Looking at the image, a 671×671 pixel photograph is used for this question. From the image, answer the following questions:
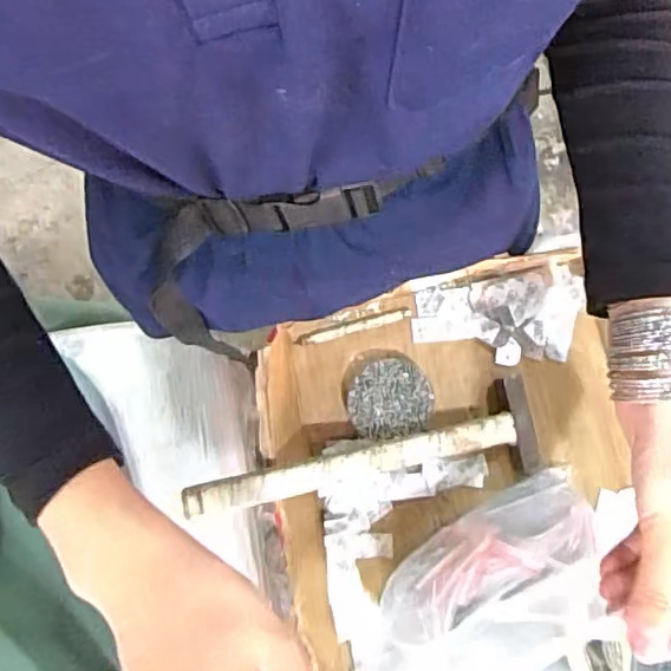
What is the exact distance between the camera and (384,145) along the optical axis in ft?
0.90

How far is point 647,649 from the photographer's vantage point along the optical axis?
289 mm

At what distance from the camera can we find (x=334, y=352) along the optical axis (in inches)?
19.97

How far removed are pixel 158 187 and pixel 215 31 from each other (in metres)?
0.14

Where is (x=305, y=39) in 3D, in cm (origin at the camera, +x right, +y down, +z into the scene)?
(-0.9, -8.9, 20.1)

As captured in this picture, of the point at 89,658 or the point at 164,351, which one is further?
the point at 164,351

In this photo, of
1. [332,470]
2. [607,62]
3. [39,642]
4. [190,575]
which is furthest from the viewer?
[39,642]

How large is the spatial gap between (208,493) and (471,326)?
0.695 ft

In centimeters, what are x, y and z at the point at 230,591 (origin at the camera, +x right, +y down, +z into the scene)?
(-4.1, 10.2, 29.5)

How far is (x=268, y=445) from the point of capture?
17.90 inches

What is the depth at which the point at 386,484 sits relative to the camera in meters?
0.49

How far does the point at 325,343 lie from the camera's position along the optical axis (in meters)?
0.51

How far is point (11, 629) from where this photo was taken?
0.61 metres

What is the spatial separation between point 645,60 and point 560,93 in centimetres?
4.7

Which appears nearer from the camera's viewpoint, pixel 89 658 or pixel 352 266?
pixel 352 266

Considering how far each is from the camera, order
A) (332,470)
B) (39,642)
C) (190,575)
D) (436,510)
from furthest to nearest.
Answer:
1. (39,642)
2. (436,510)
3. (332,470)
4. (190,575)

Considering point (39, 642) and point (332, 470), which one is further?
point (39, 642)

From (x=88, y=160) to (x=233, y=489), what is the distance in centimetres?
22.3

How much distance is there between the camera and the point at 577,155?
351mm

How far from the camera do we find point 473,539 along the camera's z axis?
419mm

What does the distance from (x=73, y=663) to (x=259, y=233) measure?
1.467 feet

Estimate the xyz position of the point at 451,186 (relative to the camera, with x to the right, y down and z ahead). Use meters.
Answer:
(0.064, -0.082, 0.369)

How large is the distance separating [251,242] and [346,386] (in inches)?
6.93
